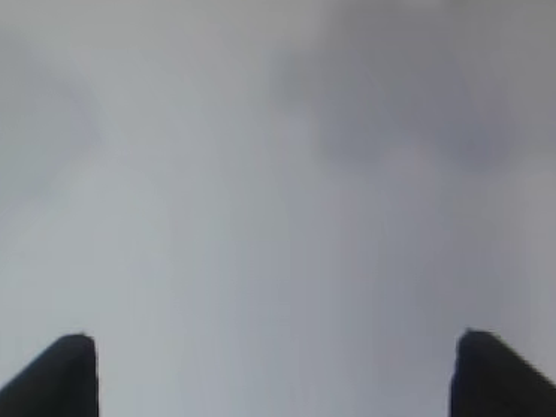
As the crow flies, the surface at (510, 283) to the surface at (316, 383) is 3.4 inches.
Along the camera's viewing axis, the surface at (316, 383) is 11.2 inches out.
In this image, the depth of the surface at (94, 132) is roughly 11.0 inches.
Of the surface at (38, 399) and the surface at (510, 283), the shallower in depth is the surface at (38, 399).
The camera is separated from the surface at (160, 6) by 11.1 inches.
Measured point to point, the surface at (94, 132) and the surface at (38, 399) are 7.7 inches apart.
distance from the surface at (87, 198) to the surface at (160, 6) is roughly 3.1 inches
